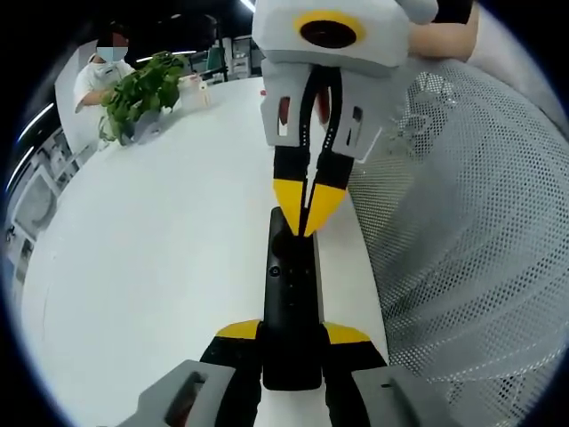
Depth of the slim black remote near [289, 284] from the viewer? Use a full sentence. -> From the viewpoint of this photo, the slim black remote near [289, 284] is 4.9 in away.
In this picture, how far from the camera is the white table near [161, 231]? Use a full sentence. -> Seen from the camera, the white table near [161, 231] lies at a depth of 6.9 in.
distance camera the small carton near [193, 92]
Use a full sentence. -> From the lens, the small carton near [193, 92] is about 16.3 in away.
